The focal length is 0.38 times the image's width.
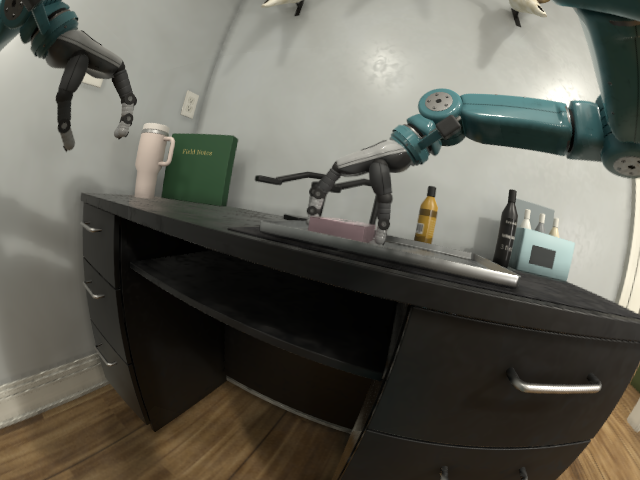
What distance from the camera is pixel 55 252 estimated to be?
0.442m

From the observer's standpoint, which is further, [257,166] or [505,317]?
[257,166]

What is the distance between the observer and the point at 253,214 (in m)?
0.612

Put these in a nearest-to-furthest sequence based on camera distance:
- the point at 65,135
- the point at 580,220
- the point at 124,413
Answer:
the point at 65,135
the point at 580,220
the point at 124,413

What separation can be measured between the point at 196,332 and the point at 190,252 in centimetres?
28.4

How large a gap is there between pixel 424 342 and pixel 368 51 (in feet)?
2.793

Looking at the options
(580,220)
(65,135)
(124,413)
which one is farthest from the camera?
(124,413)

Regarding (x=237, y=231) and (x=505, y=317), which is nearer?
(x=505, y=317)

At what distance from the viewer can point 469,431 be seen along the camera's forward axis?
0.189 metres

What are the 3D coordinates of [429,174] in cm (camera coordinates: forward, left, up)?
(61.9, -30.5, 18.2)

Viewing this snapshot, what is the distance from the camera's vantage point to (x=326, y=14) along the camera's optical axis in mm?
674

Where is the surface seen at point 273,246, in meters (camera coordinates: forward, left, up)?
(0.244, 0.047, -0.007)

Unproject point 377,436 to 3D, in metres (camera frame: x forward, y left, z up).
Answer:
(0.229, -0.071, -0.243)

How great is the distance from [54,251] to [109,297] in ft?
1.043

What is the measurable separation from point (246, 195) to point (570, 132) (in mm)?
871

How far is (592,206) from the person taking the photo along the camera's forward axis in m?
0.419

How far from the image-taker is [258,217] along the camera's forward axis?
1.784ft

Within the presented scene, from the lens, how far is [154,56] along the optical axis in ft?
1.912

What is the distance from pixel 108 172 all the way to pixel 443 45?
3.915ft

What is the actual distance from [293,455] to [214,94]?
1435 millimetres

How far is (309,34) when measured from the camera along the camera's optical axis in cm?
70.5

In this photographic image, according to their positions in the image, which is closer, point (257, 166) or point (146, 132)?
point (146, 132)

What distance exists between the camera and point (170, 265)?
50.5cm
